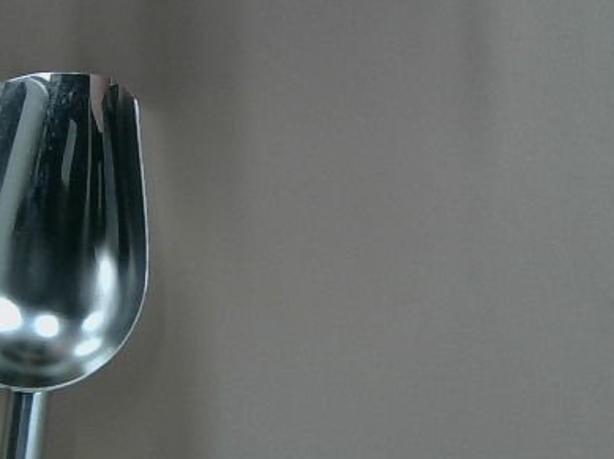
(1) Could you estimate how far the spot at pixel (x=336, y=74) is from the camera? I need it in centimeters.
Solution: 35.6 centimetres
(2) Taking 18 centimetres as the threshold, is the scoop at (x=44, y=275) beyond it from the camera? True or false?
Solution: true
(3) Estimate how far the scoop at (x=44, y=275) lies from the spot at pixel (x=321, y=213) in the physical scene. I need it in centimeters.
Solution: 13.4 centimetres
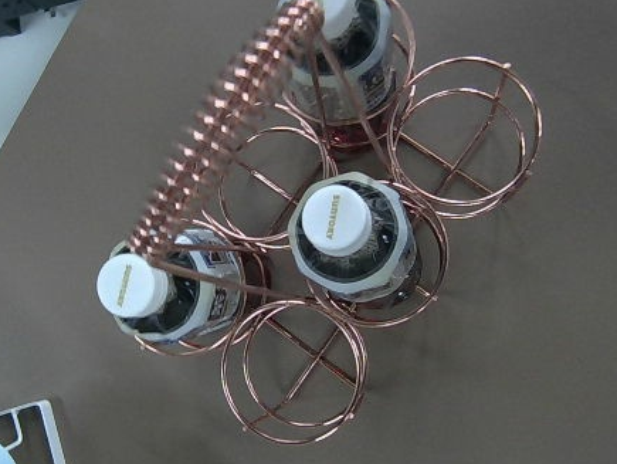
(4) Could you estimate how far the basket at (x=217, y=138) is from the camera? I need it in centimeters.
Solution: 23.2 centimetres
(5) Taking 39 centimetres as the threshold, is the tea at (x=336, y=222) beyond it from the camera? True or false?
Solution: false
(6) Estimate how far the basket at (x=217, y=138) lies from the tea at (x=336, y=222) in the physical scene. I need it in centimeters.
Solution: 7.2 centimetres
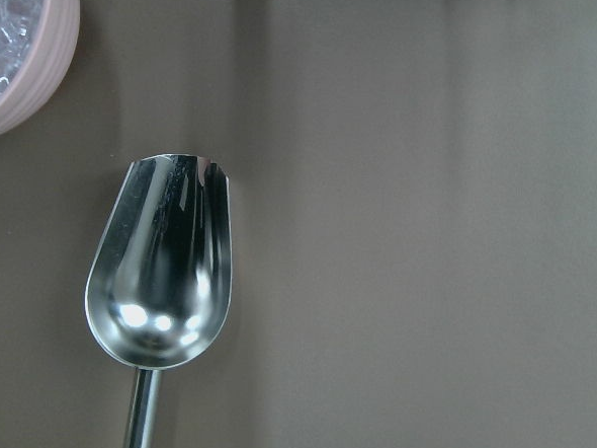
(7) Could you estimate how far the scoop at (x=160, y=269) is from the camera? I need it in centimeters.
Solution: 32.3 centimetres
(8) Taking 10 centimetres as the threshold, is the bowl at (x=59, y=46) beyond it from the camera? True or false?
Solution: true
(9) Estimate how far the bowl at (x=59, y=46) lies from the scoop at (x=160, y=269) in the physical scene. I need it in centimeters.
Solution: 15.1 centimetres
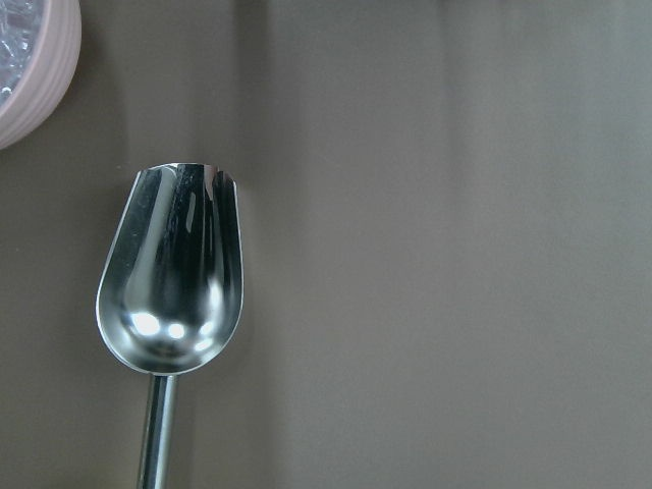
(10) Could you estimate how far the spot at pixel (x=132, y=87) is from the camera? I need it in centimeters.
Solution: 35.1 centimetres
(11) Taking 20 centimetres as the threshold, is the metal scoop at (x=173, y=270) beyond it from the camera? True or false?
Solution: true
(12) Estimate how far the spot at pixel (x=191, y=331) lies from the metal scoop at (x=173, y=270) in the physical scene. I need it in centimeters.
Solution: 4.4 centimetres
